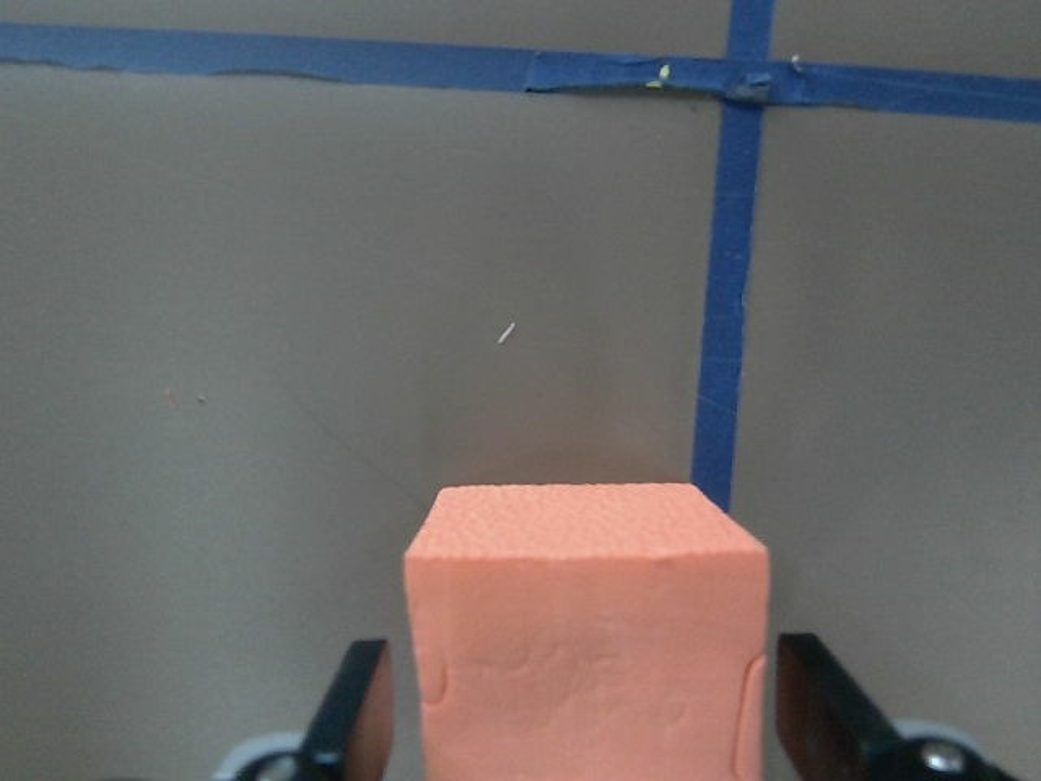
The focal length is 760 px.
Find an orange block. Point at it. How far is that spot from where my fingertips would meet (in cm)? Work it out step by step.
Where the fingertips would meet: pixel (580, 665), depth: about 16.0 cm
Orange block: pixel (588, 617), depth: about 12.0 cm
Ahead = object depth - fingertip depth = 12.0 - 16.0 = -4.0 cm
Right of the fingertips: about -0.2 cm
Down from the fingertips: about -2.2 cm
Distance = sqrt(ahead^2 + right^2 + down^2) = sqrt((-4.0)^2 + (-0.2)^2 + (-2.2)^2) = 4.6 cm
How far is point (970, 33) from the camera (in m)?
0.174
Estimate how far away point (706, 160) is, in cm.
17.6
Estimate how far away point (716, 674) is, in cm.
12.0
